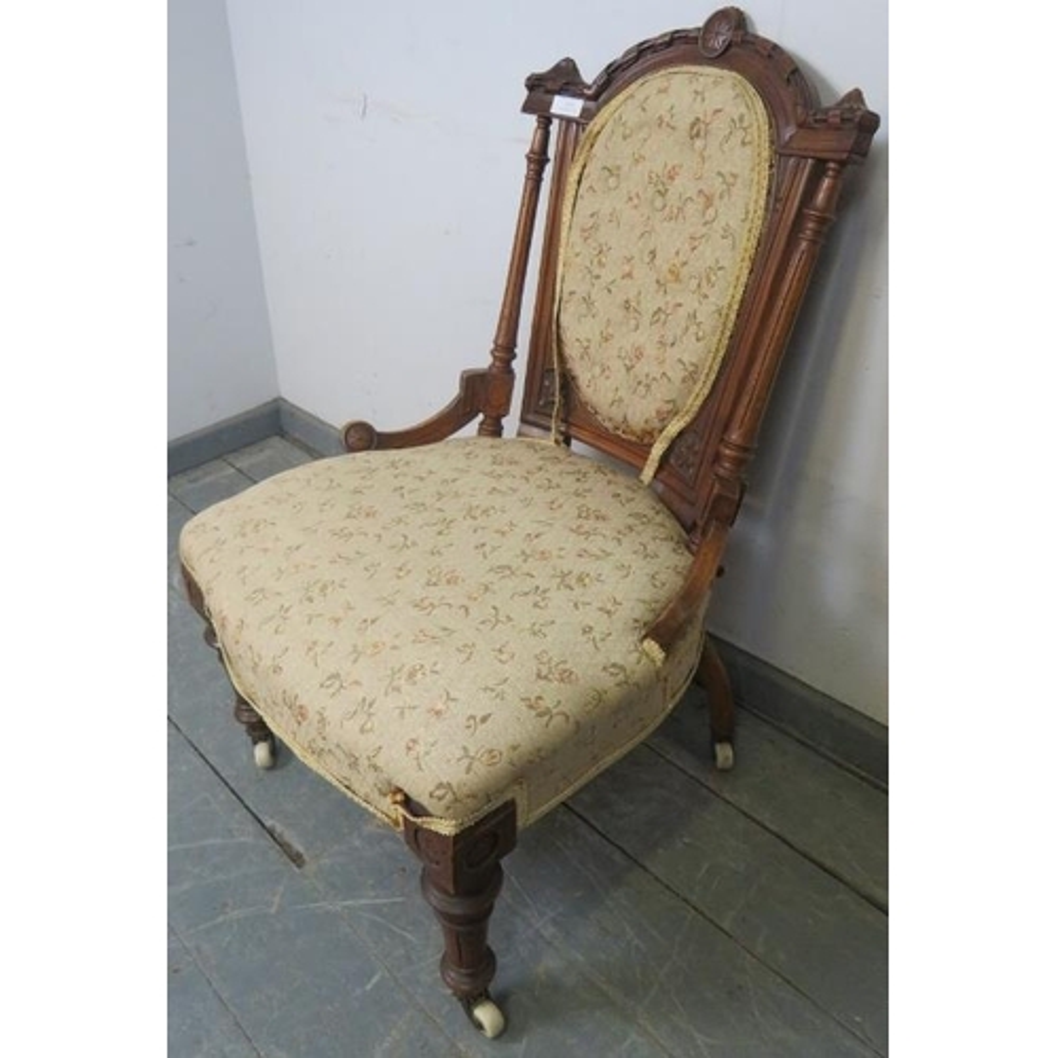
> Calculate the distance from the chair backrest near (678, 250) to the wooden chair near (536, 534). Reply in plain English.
The estimated distance from the wooden chair near (536, 534) to the chair backrest near (678, 250) is 35 cm.
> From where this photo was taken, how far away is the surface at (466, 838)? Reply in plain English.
The depth of the surface at (466, 838) is 136 cm.
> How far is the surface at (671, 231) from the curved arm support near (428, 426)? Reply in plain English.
As the crow flies, the surface at (671, 231) to the curved arm support near (428, 426) is 41 cm.
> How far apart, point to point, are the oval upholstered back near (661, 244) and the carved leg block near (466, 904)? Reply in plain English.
In the real scene, the oval upholstered back near (661, 244) and the carved leg block near (466, 904) are separated by 75 cm, point to point.
